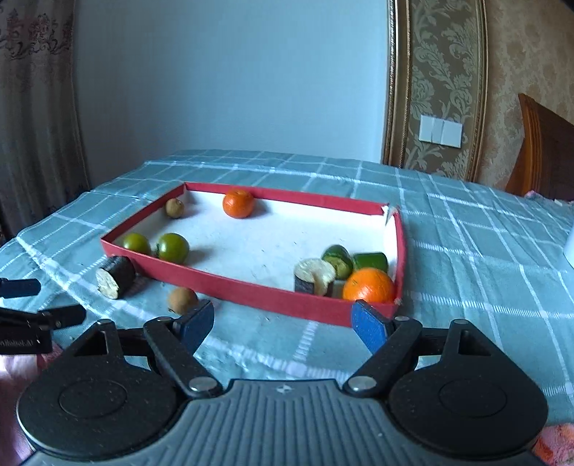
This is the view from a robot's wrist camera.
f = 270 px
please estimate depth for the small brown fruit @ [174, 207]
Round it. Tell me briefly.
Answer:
36 centimetres.
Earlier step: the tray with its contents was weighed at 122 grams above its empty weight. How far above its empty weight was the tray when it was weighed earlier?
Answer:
It was 122 grams above its empty weight.
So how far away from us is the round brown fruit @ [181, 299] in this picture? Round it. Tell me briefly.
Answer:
Maybe 21 centimetres.
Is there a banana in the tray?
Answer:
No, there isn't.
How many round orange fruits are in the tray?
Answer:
Two.
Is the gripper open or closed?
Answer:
Open.
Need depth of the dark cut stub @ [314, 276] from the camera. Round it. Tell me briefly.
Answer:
22 centimetres, roughly.
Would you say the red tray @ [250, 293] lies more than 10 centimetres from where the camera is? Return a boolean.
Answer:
True
